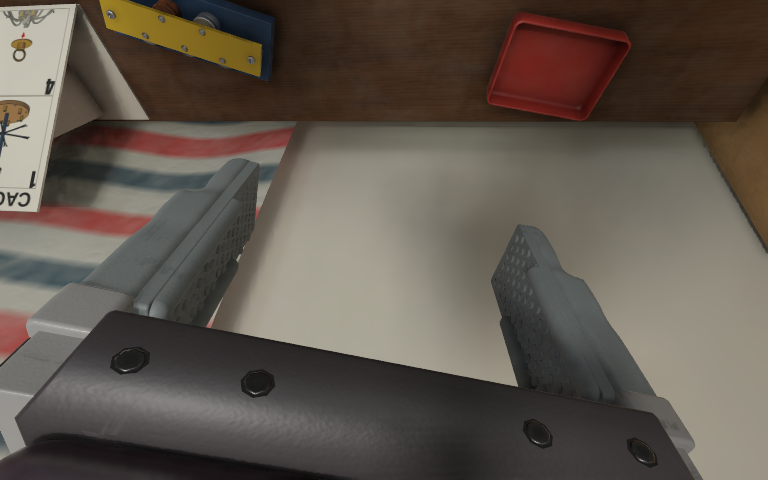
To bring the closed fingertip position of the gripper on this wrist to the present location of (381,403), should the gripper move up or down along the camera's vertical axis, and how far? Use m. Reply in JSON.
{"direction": "down", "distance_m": 0.030}

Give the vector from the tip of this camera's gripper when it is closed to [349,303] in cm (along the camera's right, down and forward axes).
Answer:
(-4.8, 9.4, 41.3)

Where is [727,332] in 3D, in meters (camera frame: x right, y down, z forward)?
(0.420, 0.113, 0.498)

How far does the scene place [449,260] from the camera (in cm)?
59.9

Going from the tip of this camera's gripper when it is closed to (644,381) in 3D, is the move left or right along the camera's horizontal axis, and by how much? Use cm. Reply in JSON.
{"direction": "right", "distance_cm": 6.0}

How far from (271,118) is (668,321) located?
658mm

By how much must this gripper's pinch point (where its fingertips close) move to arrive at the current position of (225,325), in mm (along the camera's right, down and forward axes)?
(-219, 123, 408)

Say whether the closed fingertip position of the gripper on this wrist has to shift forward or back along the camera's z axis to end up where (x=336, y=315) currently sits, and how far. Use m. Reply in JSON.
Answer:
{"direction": "forward", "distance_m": 0.403}

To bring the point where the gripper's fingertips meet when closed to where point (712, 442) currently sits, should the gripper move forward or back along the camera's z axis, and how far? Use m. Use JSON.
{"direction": "forward", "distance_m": 0.273}

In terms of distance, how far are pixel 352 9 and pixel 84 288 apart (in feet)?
1.847

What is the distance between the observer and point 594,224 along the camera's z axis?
619mm

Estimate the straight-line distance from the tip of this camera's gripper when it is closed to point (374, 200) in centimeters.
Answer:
53.9

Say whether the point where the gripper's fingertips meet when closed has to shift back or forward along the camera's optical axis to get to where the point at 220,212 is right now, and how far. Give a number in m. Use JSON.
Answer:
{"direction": "back", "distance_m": 0.043}

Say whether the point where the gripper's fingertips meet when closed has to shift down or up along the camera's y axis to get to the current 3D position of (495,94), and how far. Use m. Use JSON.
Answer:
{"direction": "up", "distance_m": 0.211}

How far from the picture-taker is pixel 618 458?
2.47 inches

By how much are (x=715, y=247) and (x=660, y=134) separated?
0.847ft

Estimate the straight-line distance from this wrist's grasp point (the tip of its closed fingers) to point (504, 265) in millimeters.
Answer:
48

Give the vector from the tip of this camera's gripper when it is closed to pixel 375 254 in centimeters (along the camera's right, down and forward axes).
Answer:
(-1.3, 2.7, 46.3)

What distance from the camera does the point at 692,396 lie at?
456 millimetres

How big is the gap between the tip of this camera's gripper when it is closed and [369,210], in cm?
52.4
